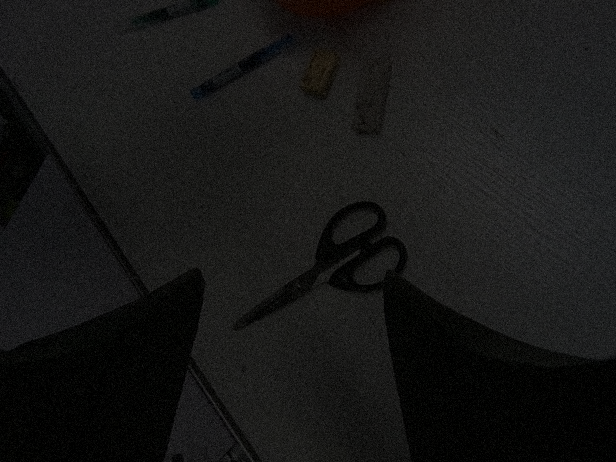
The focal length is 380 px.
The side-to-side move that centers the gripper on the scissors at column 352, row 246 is 38 mm right.
